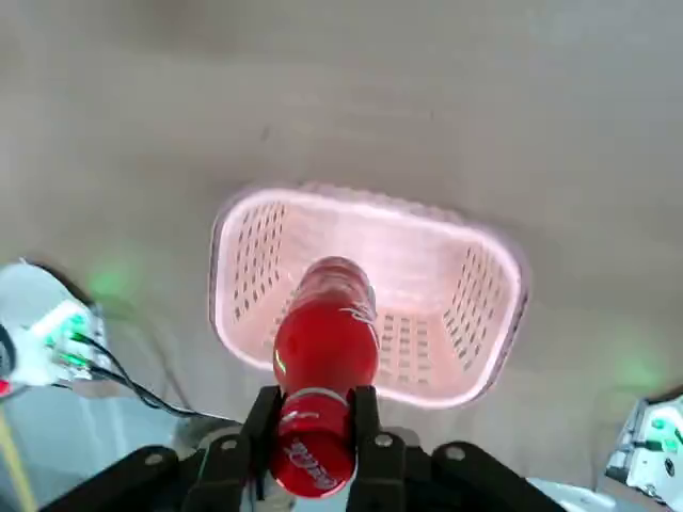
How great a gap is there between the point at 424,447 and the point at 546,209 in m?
0.440

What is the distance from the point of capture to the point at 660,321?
54.1cm

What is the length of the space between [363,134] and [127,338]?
52.4 cm

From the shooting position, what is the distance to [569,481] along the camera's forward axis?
678 mm

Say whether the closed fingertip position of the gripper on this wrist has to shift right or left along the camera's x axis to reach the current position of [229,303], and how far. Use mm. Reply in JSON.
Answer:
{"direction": "left", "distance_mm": 114}

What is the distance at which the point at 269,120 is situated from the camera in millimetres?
511

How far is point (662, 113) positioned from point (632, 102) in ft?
0.111

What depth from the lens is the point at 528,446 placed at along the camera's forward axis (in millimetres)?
661

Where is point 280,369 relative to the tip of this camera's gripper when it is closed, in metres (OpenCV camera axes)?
(-0.017, -0.009, 0.014)

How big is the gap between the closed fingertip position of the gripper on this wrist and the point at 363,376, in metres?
0.020

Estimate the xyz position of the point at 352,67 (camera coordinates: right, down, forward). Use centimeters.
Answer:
(1.1, -21.8, 47.2)

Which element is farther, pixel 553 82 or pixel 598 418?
pixel 598 418

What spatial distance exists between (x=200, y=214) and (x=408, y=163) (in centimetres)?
29.6

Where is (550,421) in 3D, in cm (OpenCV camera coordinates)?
(32.1, 25.4, 63.4)

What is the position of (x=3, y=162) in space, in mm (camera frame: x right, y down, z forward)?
(-493, -139, 596)

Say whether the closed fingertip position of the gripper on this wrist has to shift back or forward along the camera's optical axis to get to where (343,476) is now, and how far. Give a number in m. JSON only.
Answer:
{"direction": "back", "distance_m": 0.032}

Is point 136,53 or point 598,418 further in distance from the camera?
point 598,418

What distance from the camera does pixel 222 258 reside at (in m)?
0.399

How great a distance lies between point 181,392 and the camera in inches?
28.78

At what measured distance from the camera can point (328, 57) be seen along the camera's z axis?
0.472 metres

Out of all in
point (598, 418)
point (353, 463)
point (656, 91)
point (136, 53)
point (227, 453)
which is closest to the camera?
point (227, 453)

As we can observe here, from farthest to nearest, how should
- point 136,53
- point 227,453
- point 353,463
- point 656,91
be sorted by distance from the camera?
point 136,53 > point 656,91 > point 353,463 > point 227,453

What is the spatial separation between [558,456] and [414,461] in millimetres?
697

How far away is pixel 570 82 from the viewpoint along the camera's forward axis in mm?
445

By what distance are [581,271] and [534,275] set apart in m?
0.057

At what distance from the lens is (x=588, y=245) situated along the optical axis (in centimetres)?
51.5

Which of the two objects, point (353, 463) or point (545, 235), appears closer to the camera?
point (353, 463)
